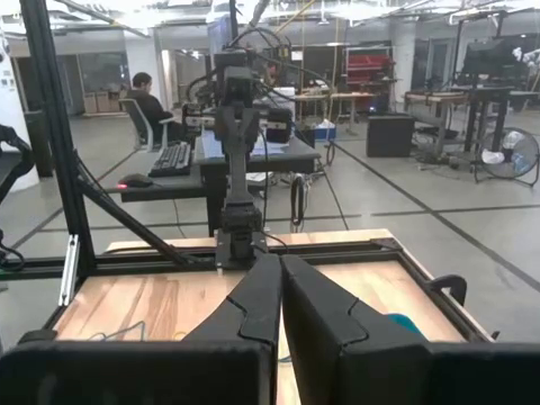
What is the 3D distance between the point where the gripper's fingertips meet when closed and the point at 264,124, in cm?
54.6

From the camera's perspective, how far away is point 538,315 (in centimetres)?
205.2

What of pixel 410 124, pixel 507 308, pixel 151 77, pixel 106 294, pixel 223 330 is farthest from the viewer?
pixel 410 124

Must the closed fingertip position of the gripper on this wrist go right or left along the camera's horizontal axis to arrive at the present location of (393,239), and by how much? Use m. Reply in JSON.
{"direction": "right", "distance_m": 0.306}

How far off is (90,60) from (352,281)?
4255 millimetres

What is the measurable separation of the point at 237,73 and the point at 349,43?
4.316 m

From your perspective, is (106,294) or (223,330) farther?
(106,294)

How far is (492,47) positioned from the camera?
13.869 feet

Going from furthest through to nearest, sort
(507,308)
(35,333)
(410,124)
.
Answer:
(410,124) → (507,308) → (35,333)

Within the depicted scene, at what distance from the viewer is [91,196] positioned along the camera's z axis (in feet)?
2.485

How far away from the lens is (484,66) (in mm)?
4288

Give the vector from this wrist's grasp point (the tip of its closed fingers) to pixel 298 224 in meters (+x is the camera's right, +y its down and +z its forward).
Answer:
(0.134, 0.088, 1.687)

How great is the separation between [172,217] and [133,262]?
7.576 feet

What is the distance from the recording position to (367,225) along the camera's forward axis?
3.158m

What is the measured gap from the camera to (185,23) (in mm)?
3997

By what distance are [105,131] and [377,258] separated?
3979 mm

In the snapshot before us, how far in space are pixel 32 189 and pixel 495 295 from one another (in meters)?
4.518

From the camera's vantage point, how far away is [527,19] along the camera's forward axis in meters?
4.145

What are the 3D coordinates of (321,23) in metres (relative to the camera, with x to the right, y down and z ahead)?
(0.600, -2.132, 4.376)

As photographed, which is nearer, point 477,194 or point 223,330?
point 223,330

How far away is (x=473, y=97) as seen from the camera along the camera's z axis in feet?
14.136

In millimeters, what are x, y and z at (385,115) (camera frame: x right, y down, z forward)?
(1417, -1079, 4615)

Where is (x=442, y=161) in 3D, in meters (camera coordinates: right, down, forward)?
(2.040, -0.487, 4.460)

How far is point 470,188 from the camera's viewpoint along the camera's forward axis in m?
3.945

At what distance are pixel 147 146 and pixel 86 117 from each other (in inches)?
46.87

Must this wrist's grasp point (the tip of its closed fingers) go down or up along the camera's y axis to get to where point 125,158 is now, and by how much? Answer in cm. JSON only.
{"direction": "up", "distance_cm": 47.0}
